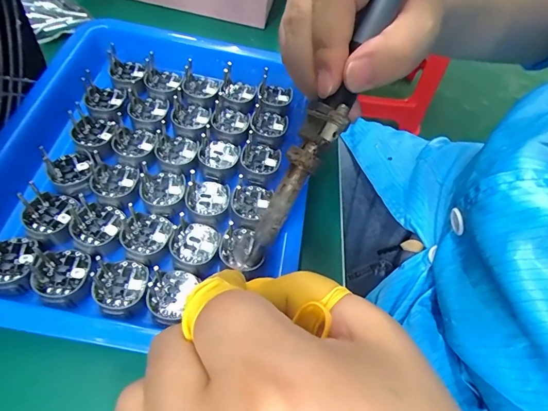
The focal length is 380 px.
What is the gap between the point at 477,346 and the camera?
22.4 cm

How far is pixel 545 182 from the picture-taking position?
0.704 ft

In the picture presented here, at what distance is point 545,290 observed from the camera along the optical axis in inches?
7.71

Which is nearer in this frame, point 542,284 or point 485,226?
point 542,284

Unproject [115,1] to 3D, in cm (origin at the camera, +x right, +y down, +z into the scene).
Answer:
(-14.0, -17.9, 33.4)

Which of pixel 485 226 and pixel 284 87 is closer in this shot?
pixel 485 226

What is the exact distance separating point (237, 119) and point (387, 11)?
116 mm

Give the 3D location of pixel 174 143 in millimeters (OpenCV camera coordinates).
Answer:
(-64, -39, 242)

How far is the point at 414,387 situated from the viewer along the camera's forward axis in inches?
4.03

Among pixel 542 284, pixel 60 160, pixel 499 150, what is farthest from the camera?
pixel 499 150

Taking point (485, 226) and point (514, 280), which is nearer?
point (514, 280)

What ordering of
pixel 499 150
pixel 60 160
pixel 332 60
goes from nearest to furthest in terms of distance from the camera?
pixel 332 60 → pixel 60 160 → pixel 499 150

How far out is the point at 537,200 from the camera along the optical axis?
21.0 centimetres

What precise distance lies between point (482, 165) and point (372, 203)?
156 millimetres

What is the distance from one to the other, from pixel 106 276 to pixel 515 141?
10.68 inches

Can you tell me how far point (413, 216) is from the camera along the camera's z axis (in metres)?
0.35

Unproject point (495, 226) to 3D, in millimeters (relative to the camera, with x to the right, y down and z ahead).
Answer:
(130, 12, 222)

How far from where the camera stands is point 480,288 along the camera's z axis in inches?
9.42

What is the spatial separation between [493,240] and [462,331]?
0.202 feet

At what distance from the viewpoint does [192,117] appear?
10.10 inches

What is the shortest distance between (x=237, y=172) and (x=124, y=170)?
6.8cm

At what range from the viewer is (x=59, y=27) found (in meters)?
0.30

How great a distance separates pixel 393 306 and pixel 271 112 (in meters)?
0.18
